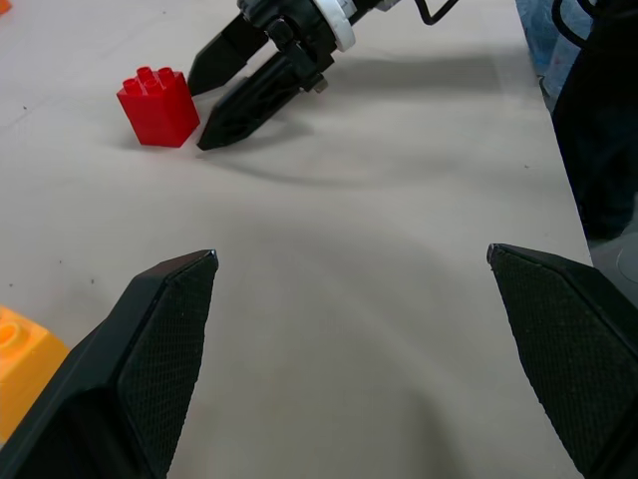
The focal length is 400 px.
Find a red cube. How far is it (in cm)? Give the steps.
Location: (157, 106)
Opposite edges: (140, 67), (180, 146)
Size in the image = √((180 - 140)² + (146 - 67)²) = 89 px
Real size ≈ 5.6 cm
Depth = focal length · real size / size in the image = 400 · 5.6 / 89 = 25.2 cm
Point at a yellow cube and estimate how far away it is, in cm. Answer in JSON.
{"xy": [20, 368], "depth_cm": 12.3}
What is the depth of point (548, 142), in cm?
23.4
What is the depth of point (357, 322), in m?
0.162
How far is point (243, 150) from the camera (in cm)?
25.3
